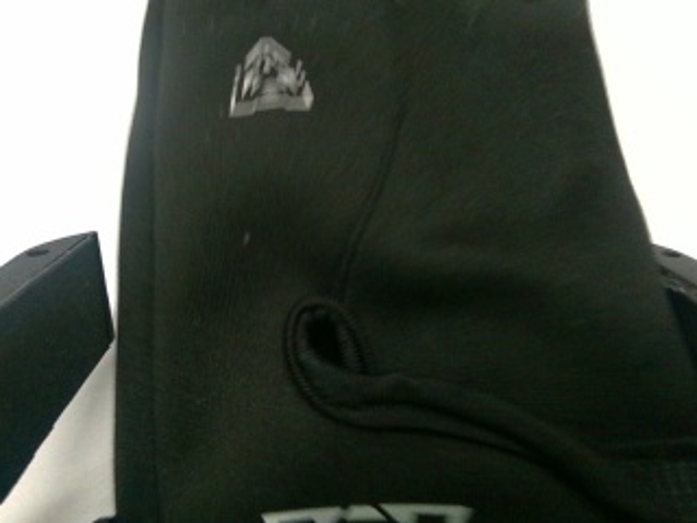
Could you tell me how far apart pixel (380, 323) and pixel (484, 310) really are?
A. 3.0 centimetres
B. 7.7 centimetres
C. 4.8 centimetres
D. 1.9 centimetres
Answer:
D
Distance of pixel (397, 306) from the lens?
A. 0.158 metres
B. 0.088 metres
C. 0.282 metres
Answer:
B
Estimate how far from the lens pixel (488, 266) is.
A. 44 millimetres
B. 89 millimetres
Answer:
B
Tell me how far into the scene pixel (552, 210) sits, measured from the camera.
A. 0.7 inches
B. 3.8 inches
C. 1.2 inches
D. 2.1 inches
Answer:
B
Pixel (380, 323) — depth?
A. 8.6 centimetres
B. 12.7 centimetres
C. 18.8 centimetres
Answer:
A
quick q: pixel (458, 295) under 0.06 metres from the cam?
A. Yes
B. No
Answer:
B
